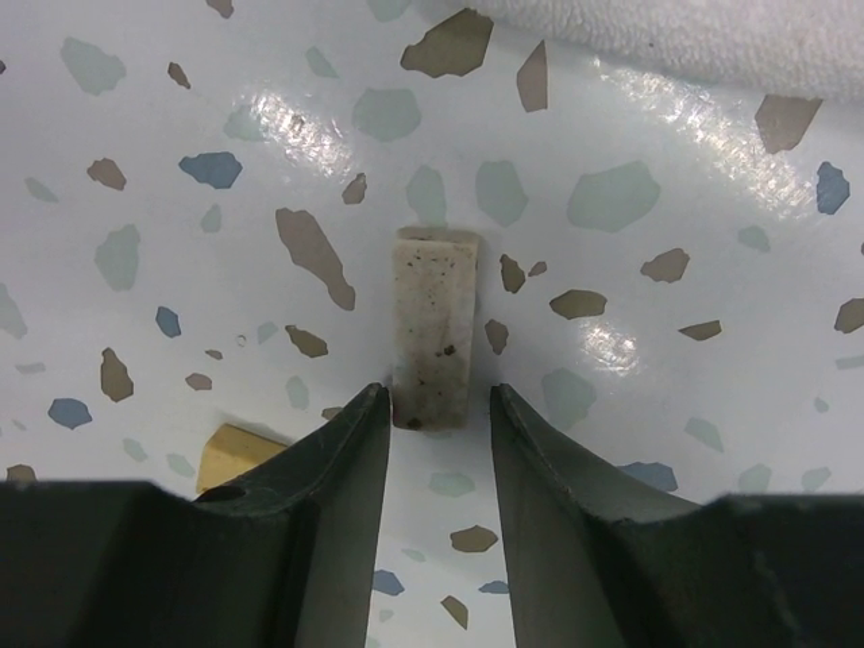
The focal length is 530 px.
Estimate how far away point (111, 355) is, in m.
0.16
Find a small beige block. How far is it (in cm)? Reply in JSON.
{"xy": [434, 259], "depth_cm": 12.5}
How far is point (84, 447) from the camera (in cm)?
18.1
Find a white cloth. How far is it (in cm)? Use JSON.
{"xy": [793, 47], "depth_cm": 8.5}
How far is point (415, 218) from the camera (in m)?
0.13
